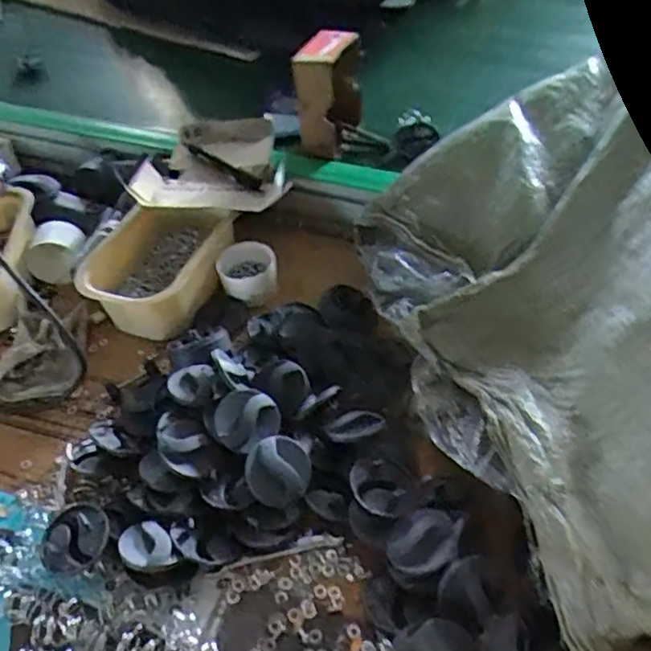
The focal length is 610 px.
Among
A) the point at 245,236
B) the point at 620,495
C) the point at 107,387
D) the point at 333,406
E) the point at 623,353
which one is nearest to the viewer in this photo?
the point at 620,495

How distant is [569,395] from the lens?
47.5 centimetres

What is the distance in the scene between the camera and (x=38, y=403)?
0.647 meters

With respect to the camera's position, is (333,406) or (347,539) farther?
(333,406)

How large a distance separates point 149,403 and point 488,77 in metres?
0.697

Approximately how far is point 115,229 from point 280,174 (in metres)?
0.213

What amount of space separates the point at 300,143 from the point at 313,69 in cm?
11.8

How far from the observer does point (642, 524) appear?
1.294ft

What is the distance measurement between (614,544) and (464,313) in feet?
0.760

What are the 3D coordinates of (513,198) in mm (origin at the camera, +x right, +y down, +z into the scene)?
(195, -132, 627)

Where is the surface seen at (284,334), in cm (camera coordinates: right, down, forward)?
(-4.4, 1.0, 65.1)

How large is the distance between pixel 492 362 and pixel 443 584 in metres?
0.198

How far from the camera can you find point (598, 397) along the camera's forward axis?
18.14 inches

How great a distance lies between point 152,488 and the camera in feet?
1.712

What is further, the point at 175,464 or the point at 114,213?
the point at 114,213

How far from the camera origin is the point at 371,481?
0.515 meters

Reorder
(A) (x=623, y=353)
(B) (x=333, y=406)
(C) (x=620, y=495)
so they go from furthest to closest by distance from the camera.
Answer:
1. (B) (x=333, y=406)
2. (A) (x=623, y=353)
3. (C) (x=620, y=495)

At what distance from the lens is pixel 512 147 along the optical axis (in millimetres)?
655

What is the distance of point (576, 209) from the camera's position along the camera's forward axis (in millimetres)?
565

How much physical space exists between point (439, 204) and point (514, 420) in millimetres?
284

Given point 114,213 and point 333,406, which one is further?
point 114,213

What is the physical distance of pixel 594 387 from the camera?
1.539 feet

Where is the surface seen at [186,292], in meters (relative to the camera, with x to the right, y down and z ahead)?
(-0.155, -0.037, 0.677)
